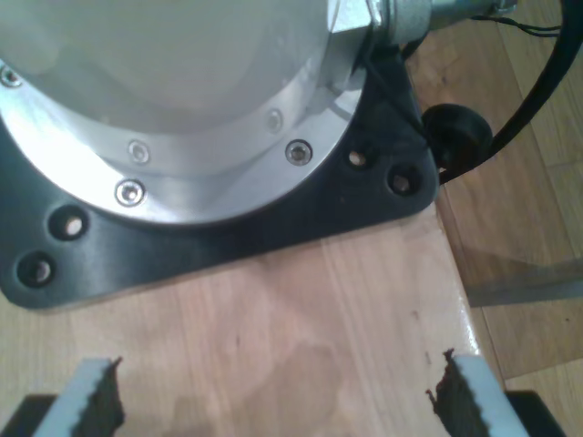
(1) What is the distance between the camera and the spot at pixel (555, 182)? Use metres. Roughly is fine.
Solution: 0.98 m
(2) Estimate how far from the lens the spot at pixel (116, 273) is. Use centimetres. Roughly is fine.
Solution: 18 cm
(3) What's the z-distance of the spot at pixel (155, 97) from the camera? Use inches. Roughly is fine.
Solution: 4 in
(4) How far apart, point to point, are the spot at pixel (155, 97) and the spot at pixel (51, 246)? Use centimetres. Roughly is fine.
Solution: 10 cm
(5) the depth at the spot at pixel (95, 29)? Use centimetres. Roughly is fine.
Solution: 7 cm
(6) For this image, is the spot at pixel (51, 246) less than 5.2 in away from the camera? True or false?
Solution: False
